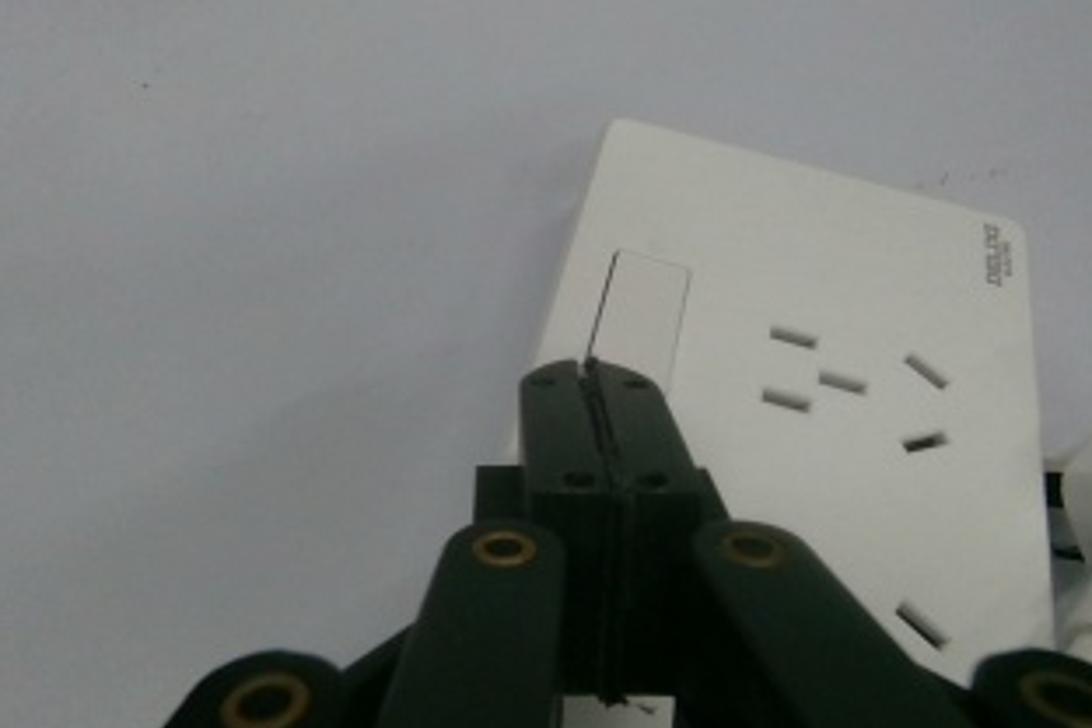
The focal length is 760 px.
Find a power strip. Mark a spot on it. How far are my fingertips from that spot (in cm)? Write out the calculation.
Where the fingertips would meet: at (569, 435), depth ≈ 11.4 cm
Power strip: at (810, 295), depth ≈ 13.6 cm
Ahead = object depth - fingertip depth = 13.6 - 11.4 = 2.2 cm
Right of the fingertips ≈ 4.5 cm
Down from the fingertips ≈ -2.4 cm
Distance = √(ahead² + right² + down²) = √(2.2² + 4.5² + (-2.4)²) = 5.6 cm
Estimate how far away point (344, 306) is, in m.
0.158
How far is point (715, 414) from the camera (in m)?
0.124
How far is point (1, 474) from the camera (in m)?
0.137
